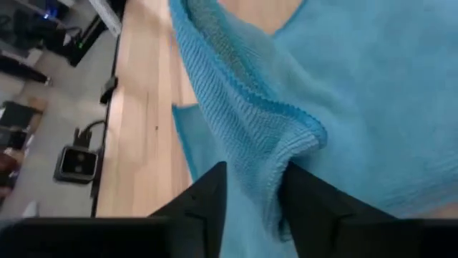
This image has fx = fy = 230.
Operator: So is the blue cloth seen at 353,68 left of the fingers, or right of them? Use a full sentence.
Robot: With the gripper as reference, the blue cloth seen at 353,68 sits to the right.
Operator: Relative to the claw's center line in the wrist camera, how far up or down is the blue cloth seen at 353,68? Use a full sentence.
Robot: According to the wrist camera, the blue cloth seen at 353,68 sits relative to the claw's center line at 41mm up.
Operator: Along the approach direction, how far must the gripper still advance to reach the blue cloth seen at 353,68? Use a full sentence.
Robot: The approach depth from the fingertips to the blue cloth seen at 353,68 is about 54mm.
